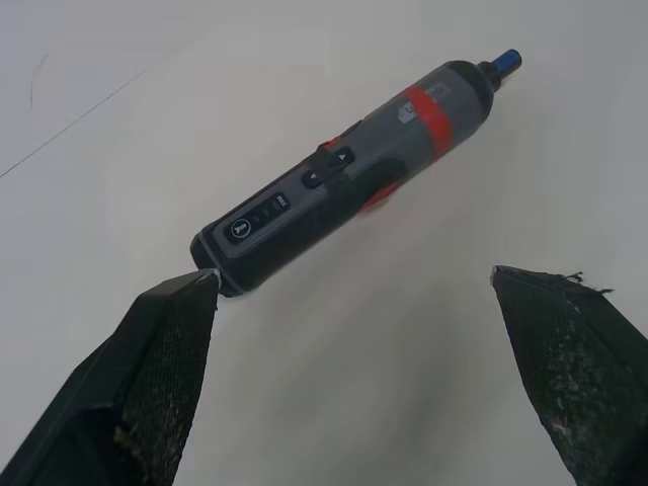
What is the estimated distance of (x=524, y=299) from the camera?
0.09 metres

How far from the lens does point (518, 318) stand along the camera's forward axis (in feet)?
0.29

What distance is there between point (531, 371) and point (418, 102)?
116mm

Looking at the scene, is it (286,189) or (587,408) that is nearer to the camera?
(587,408)

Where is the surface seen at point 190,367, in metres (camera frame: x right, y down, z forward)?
(-0.027, 0.025, 0.080)

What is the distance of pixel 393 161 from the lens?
161mm

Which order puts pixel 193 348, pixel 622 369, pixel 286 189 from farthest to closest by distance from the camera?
pixel 286 189 → pixel 193 348 → pixel 622 369

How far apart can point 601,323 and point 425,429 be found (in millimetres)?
76

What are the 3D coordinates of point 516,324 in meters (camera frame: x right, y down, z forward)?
(0.044, 0.018, 0.091)

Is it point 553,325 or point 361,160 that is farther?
point 361,160

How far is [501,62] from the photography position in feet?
0.57

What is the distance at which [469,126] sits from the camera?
6.59 inches

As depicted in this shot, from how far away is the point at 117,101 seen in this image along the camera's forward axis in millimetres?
237

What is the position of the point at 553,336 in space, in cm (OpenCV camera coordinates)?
(4.4, 1.8, 7.5)

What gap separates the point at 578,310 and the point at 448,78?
126 mm

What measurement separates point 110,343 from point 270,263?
90mm

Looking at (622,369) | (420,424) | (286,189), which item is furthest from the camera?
(286,189)

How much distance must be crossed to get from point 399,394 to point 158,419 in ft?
0.29

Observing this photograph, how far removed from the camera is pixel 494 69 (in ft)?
0.57

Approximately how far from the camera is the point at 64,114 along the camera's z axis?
241mm

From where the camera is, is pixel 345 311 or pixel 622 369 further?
pixel 345 311

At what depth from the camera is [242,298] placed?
0.17m
